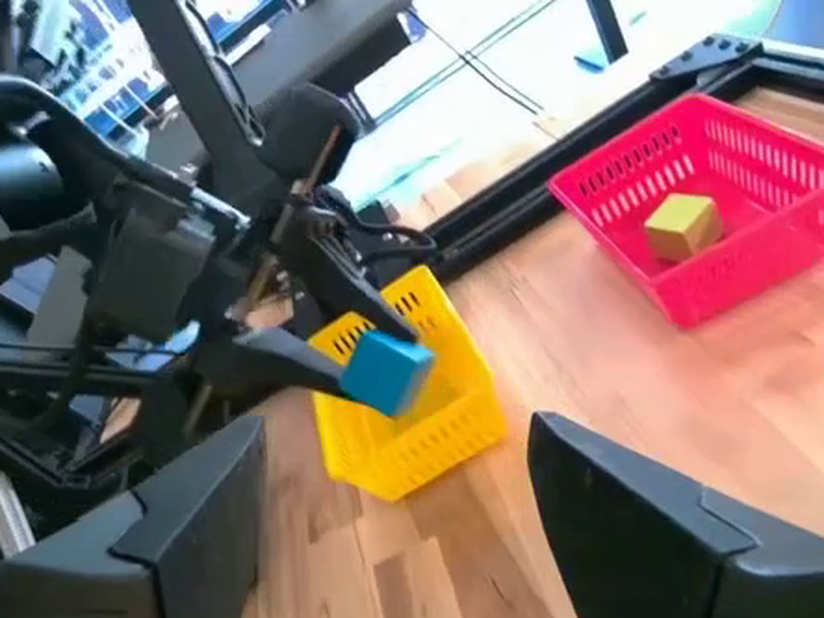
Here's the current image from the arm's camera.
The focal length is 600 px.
If you extend the line from the blue block at (386, 370) through the cube at (683, 225) beyond the cube at (683, 225), does it keep heading left or right horizontally? Format: JSON -> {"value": "right"}
In top-left-origin pixel coordinates, is the y of the cube at (683, 225) minus the y of the blue block at (386, 370) positive or negative? Format: JSON -> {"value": "negative"}
If the cube at (683, 225) is going to bump into the blue block at (386, 370) by moving sideways, it has to move which way in the picture, left or right? Format: JSON -> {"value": "left"}
Viewing this photo on a small screen that starts at the top and scrolls down, which of the cube at (683, 225) or the blue block at (386, 370) comes into view first? Format: JSON -> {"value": "the cube"}
